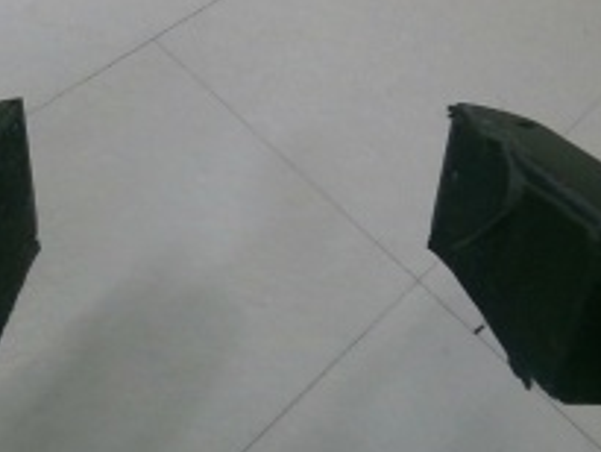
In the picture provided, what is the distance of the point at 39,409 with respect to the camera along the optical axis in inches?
4.70

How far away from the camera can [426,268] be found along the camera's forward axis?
0.505 ft

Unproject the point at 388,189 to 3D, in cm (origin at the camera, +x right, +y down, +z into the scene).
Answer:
(2.1, -0.9, 16.3)

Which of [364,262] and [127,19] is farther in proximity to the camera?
[127,19]

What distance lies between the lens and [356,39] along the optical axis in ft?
0.608

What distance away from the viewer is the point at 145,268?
0.138 m

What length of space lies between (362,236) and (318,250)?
0.039 feet

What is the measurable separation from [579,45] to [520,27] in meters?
0.018

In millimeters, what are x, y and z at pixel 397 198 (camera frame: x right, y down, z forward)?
(23, -7, 162)

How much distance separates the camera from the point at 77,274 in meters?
0.134

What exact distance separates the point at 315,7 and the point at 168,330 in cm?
10.7

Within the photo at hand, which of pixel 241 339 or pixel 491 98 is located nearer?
pixel 241 339

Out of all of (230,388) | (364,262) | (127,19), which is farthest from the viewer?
(127,19)

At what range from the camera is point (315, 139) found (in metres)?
0.165

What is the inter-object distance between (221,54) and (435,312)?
8.7cm

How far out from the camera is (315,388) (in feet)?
0.442

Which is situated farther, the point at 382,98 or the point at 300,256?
the point at 382,98

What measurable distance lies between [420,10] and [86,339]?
137 millimetres

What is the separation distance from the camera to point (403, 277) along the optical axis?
15.2 cm

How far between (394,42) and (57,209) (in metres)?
0.107

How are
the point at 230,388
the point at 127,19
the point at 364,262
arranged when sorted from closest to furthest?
the point at 230,388, the point at 364,262, the point at 127,19

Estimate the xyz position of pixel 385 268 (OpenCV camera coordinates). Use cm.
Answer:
(1.9, 1.0, 15.2)

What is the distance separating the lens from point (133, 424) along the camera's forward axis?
12.3 centimetres
